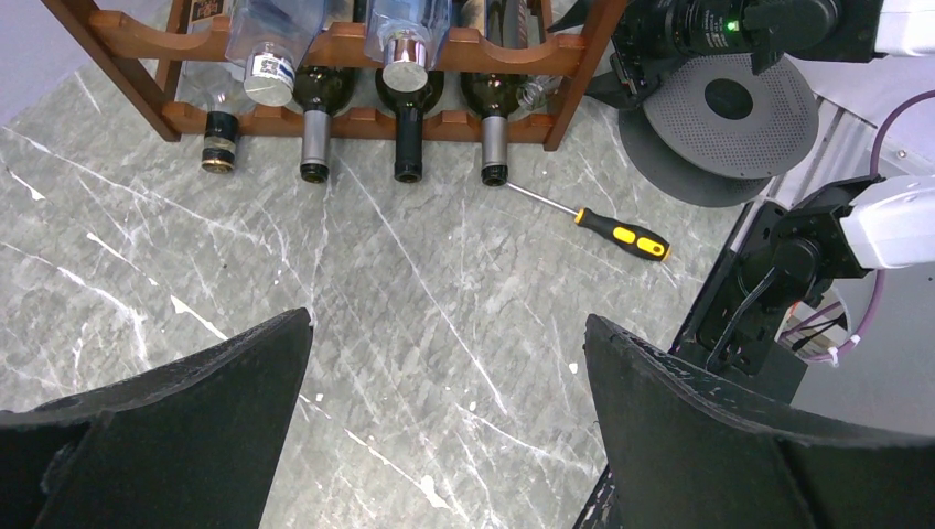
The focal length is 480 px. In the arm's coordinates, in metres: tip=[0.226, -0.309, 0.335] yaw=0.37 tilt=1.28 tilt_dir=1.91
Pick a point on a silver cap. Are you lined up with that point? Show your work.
Silver cap: pixel (404, 50)
Where the gripper would land, going straight down: (427, 414)
Gap right in the image ≈ -0.032 m
Gap up in the image ≈ 0.243 m
Image right, in the arm's axes = (cos(yaw), sin(yaw)) = (cos(0.37), sin(0.37)) = (0.932, 0.362)
Image up, in the arm's axes = (-sin(yaw), cos(yaw)) = (-0.362, 0.932)
Move = gap right * image right + gap up * image up = -0.032 * (0.932, 0.362) + 0.243 * (-0.362, 0.932) = (-0.118, 0.215) m
Target = tip + move = (0.226, -0.309) + (-0.118, 0.215) = (0.108, -0.094) m
Length of the move = sqrt((-0.118)^2 + 0.215^2) = 0.245 m
Lined up (within 0.02 m)? 0.245 >= 0.02, so no
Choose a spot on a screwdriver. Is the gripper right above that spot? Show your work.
Screwdriver: pixel (641, 243)
Where the gripper would land, going straight down: (427, 414)
Gap right in the image ≈ 0.212 m
Gap up in the image ≈ 0.171 m
Image right, in the arm's axes = (cos(yaw), sin(yaw)) = (cos(0.37), sin(0.37)) = (0.932, 0.362)
Image up, in the arm's axes = (-sin(yaw), cos(yaw)) = (-0.362, 0.932)
Move = gap right * image right + gap up * image up = 0.212 * (0.932, 0.362) + 0.171 * (-0.362, 0.932) = (0.136, 0.236) m
Target = tip + move = (0.226, -0.309) + (0.136, 0.236) = (0.362, -0.073) m
Length of the move = sqrt(0.136^2 + 0.236^2) = 0.272 m
Lined up (within 0.02 m)? 0.272 >= 0.02, so no
